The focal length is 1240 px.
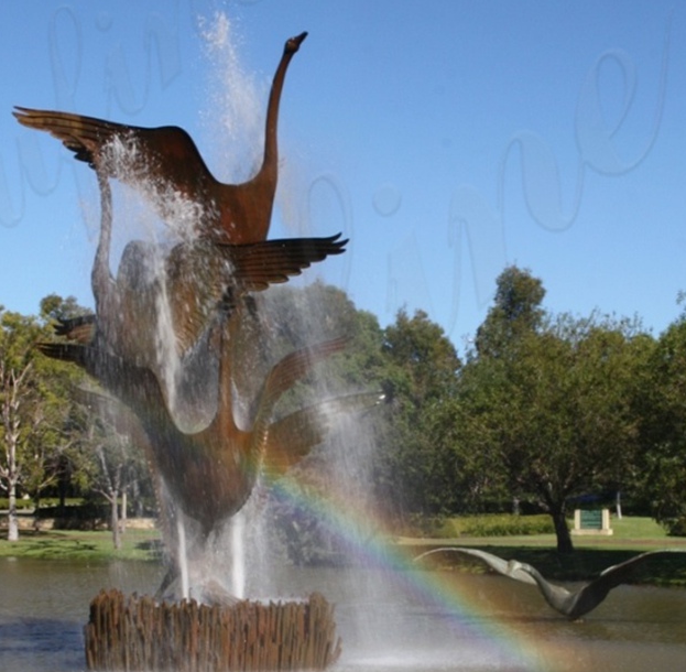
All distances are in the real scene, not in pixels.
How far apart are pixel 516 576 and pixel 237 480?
7683mm

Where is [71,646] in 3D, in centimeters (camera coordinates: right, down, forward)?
(-409, 466, 1858)

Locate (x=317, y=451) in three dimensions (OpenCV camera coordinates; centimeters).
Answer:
(-81, 369, 3984)

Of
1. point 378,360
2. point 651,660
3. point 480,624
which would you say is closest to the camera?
point 651,660

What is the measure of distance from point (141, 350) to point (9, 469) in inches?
1326

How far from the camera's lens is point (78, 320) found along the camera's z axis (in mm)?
17260

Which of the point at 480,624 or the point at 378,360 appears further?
the point at 378,360

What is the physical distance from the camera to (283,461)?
16840 millimetres

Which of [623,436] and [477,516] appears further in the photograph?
[477,516]

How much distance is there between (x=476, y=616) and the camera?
77.9 feet

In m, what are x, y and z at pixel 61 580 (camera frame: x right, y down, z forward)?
(-7.41, 6.41, 32.50)

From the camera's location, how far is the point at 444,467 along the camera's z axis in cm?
4144

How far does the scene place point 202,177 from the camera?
16.8 metres

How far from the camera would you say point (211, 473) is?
15.7 meters

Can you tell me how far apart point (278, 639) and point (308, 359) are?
381 cm

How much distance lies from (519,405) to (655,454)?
4.97 metres

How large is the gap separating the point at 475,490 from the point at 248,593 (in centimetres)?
2399

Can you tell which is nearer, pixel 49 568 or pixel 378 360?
pixel 49 568

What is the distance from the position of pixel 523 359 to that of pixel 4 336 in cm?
2047

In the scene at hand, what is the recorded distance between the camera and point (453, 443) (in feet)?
132

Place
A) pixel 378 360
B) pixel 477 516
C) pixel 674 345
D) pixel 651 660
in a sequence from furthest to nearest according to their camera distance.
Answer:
pixel 378 360
pixel 477 516
pixel 674 345
pixel 651 660

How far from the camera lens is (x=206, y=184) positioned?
1681 centimetres

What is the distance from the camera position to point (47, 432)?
48.8m
